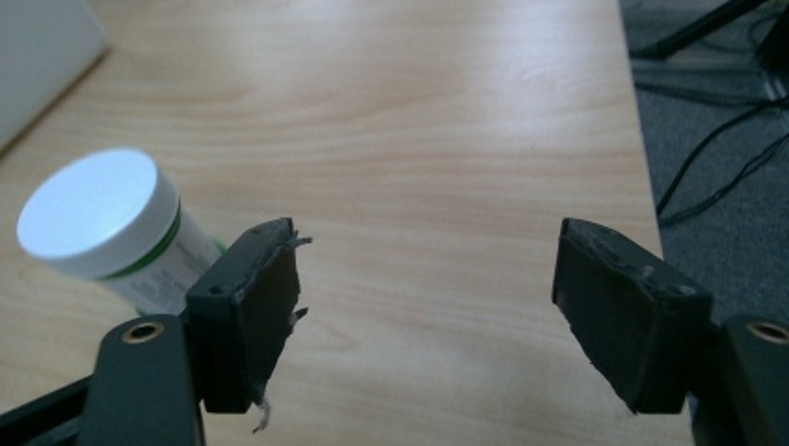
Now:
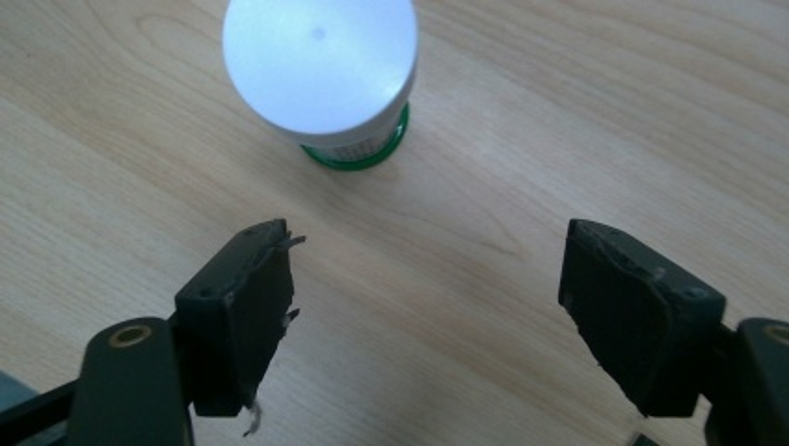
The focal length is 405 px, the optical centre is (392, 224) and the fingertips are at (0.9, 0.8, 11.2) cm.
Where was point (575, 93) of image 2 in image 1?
[363, 212]
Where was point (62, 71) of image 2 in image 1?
out of view
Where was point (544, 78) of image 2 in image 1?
[337, 210]
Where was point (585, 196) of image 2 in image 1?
[395, 278]
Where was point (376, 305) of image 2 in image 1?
out of view
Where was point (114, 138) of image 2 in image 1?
out of view
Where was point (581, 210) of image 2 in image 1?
[396, 290]
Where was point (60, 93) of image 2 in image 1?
out of view
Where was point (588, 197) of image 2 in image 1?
[399, 278]
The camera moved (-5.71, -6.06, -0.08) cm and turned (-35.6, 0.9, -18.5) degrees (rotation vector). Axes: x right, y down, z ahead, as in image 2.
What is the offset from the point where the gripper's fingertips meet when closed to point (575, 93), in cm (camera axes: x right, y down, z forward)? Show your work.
In image 1: (363, 212)
Lens distortion: small
With the camera's turn undone = (363, 212) rotated by (35.6, -0.9, 18.5) degrees = (404, -93)
Shift in y = -93 − 93 = -186 px
Pixels from centre = -93 − 224 = -317 px
Depth = (focal length × move down − pixels from centre × move ahead) / shift = (405 × (-6.06) − (-317) × (-0.08)) / (-186) = (-2454.3 − 25.36) / (-186) = -2479.66 / (-186) = 13.3 cm
Right of the camera = (x − centre x) × depth / focal length = (575 − 392) × 13.3 / 405 = 6.0 cm
Down from the camera = (y − centre y) × depth / focal length = (93 − 224) × 13.3 / 405 = -4.3 cm
From the fingertips = (right, down, depth) − fingertips = (6.0, -4.3, 13.3) − (0.9, 0.8, 11.2) = (5.1, -5.1, 2.1) cm
Is that point where the fingertips would close? no
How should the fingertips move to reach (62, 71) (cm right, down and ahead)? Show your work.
In image 1: out of view, so can't triangulate
Depth by eye ≈ 13.8 cm
Right of the camera ≈ -11.4 cm
Down from the camera ≈ -5.3 cm
From the fingertips = (right, down, depth) − fingertips = (-11.4, -5.3, 13.8) − (0.9, 0.8, 11.2) = (-12.3, -6.1, 2.6) cm
Is that point where the fingertips would close? no
